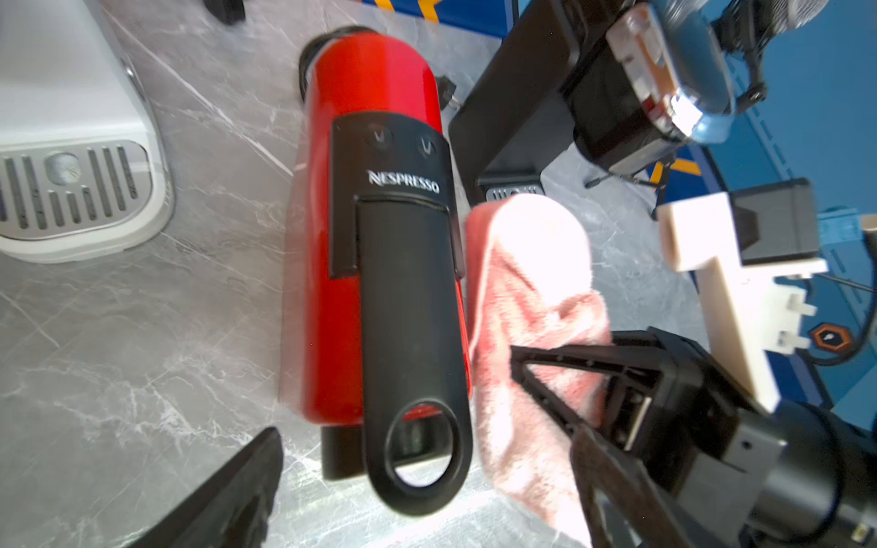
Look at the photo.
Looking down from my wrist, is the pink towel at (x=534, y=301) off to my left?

no

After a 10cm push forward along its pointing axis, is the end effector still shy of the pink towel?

no

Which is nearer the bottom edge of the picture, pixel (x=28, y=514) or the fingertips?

pixel (x=28, y=514)

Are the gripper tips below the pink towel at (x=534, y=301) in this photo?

yes

